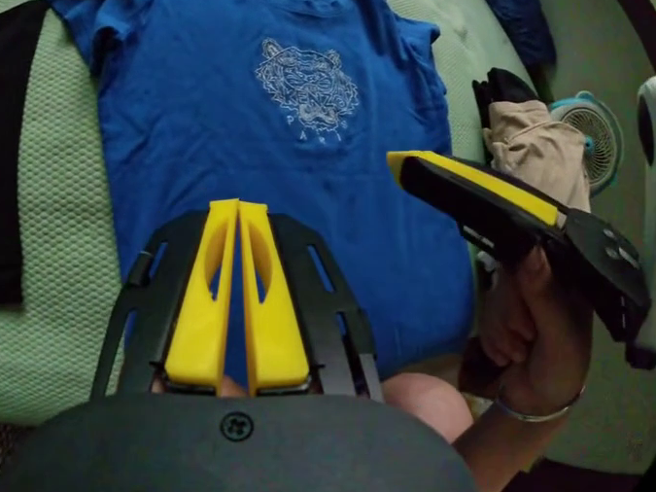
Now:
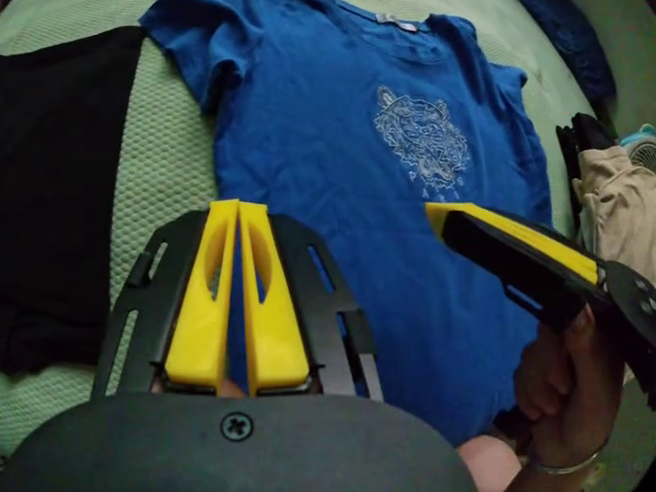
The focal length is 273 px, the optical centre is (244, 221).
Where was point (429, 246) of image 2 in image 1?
[306, 183]
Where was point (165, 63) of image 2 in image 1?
[63, 32]
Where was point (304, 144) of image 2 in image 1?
[182, 95]
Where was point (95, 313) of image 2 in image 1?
[13, 257]
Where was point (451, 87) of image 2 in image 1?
[348, 38]
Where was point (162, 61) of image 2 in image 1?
[61, 30]
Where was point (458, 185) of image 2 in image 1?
[341, 128]
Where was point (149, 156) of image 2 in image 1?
[46, 116]
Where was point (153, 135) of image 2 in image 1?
[50, 99]
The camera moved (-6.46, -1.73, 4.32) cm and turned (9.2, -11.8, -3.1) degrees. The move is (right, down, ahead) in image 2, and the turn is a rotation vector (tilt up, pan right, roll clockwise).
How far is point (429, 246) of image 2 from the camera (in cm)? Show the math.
Match in image 1: (306, 183)
Lens distortion: too large to triangulate
Depth by eye ≈ 26.1 cm
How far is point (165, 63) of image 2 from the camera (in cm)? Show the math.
Match in image 1: (63, 32)
Lens distortion: too large to triangulate
Depth by eye ≈ 28.5 cm
